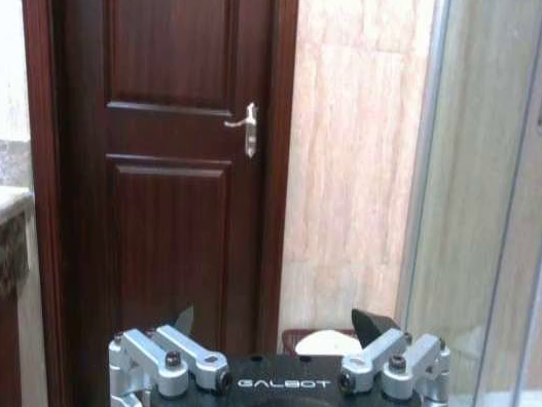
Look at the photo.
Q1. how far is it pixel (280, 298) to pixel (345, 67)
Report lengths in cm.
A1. about 69.9 centimeters

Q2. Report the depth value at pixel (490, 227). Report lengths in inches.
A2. about 40.9 inches

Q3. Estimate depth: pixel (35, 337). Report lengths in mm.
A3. about 1181 millimeters

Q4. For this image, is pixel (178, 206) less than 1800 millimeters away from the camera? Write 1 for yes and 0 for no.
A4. 1

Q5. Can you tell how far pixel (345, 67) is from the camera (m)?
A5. about 1.234 meters

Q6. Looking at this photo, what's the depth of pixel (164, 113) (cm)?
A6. about 122.4 centimeters

